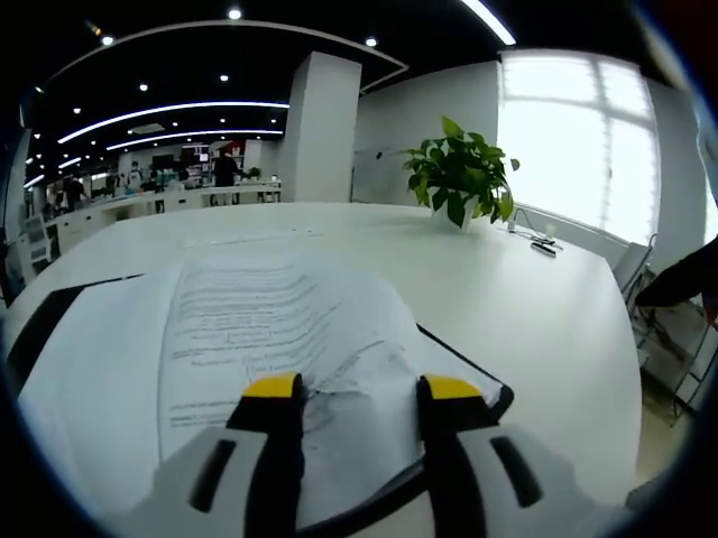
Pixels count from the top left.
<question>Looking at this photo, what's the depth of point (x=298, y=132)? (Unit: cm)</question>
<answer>Its depth is about 232.8 centimeters.</answer>
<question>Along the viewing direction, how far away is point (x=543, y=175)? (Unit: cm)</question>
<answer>Roughly 155.4 centimeters from the viewpoint.</answer>
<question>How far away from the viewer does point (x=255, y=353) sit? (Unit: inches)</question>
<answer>Estimated at 5.1 inches.</answer>
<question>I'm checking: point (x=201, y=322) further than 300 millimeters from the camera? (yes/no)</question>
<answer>No</answer>
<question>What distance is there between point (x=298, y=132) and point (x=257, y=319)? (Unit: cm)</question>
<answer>Looks like 277.1 centimeters.</answer>
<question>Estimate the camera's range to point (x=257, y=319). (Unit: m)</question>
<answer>About 0.164 meters from the camera.</answer>
